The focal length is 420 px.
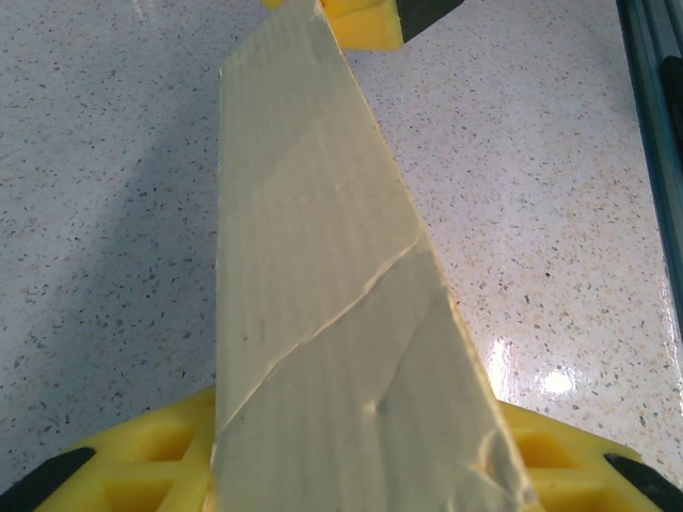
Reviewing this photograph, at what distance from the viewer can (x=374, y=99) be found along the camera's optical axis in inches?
12.98

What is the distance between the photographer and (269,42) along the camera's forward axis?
125 millimetres

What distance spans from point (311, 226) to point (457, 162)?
25.6 centimetres

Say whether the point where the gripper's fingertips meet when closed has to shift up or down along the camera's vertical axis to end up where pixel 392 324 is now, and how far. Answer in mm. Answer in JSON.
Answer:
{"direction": "up", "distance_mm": 25}

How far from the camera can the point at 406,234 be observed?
6.5 cm

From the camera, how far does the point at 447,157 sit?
307mm

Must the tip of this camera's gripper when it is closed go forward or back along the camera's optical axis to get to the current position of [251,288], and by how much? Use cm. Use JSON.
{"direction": "back", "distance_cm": 2.1}

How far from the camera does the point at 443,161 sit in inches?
11.97

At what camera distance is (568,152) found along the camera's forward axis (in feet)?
1.08

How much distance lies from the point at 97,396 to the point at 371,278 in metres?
0.19

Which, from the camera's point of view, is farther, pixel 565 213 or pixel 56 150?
pixel 565 213

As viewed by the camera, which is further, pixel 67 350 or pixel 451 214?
pixel 451 214

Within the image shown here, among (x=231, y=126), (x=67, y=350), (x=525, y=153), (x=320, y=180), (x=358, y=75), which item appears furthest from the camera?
(x=358, y=75)

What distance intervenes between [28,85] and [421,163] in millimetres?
282

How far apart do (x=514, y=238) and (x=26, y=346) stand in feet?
0.93

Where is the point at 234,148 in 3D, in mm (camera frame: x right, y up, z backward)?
(-26, 26, -101)

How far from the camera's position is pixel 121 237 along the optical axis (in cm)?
23.7

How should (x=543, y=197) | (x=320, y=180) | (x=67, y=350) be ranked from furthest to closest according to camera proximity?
(x=543, y=197)
(x=67, y=350)
(x=320, y=180)

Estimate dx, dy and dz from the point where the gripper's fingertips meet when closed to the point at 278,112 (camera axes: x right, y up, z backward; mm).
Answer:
(-17, 69, -7)

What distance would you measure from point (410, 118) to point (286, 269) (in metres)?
0.28

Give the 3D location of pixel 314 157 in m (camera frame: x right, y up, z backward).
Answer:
(-0.005, 0.020, -0.084)

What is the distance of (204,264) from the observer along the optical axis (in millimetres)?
236

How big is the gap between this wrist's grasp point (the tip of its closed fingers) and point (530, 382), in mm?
171

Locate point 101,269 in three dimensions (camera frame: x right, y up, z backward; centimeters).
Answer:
(-13.1, -0.8, -22.6)

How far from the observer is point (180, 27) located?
0.35m

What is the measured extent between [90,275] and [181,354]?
0.07 m

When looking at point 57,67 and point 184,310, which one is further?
point 57,67
